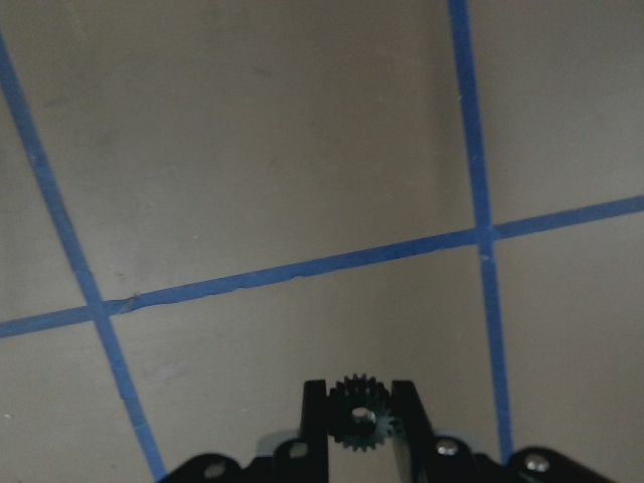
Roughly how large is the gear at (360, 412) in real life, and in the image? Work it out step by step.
Real span ≈ 1.8 cm
Endpoints: (329, 412), (390, 412)
Apparent span = 390 - 329 = 61 px
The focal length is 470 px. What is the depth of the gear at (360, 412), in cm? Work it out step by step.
Distance = focal length × real span / apparent span = 470 × 1.8 / 61 = 13.9 cm
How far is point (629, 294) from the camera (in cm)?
29.8
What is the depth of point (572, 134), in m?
0.27
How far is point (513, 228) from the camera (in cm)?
28.2
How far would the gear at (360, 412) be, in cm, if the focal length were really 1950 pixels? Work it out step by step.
Distance = focal length × real span / apparent span = 1950 × 1.8 / 61 = 57.5 cm
